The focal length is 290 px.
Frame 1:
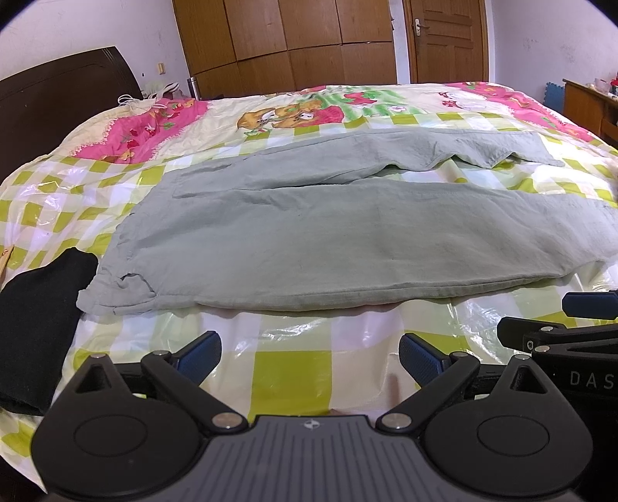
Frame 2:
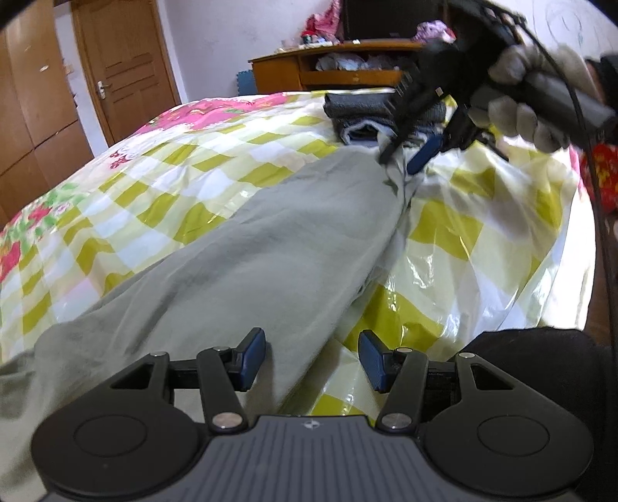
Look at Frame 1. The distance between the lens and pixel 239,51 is 1806 mm.
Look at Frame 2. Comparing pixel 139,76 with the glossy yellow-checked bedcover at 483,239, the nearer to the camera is the glossy yellow-checked bedcover at 483,239.
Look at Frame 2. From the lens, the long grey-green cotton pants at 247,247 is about 210 mm away.
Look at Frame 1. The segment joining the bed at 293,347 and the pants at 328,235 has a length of 136 mm.
